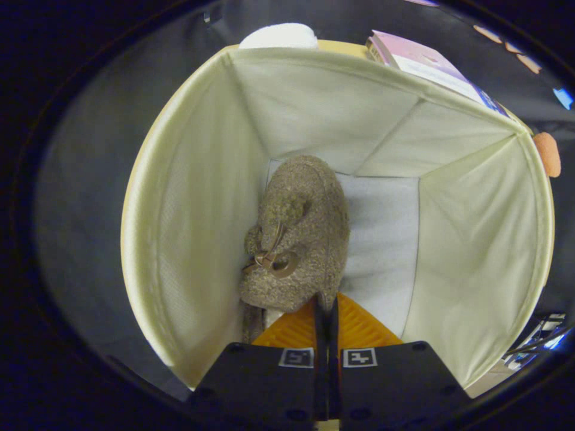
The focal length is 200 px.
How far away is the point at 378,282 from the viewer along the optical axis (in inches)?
7.29

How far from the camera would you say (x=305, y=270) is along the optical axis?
0.114 m

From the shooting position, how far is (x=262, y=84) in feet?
0.263

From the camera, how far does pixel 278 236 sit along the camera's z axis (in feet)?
0.392

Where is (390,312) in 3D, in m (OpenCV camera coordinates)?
(0.113, 0.130, 0.178)

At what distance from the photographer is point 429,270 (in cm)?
16.2

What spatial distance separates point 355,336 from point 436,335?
0.462 ft

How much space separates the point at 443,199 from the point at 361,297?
0.149m

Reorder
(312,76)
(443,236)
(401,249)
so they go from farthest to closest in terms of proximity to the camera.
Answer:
(401,249), (443,236), (312,76)

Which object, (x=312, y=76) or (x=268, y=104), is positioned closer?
(x=312, y=76)

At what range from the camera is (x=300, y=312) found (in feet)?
0.343

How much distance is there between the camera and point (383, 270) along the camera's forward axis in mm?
187

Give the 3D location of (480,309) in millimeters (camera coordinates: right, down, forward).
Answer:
(144, 86, 78)

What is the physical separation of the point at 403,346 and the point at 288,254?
0.086 m

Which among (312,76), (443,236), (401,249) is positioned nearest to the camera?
(312,76)

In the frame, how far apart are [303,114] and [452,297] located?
8.26 inches

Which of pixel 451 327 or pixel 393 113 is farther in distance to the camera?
pixel 451 327

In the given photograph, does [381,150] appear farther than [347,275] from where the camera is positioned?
No

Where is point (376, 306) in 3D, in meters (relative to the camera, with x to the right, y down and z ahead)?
(0.094, 0.117, 0.180)

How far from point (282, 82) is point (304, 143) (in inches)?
2.96

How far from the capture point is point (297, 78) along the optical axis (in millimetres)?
73

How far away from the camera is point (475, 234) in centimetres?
10.2

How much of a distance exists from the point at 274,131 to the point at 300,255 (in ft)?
0.339
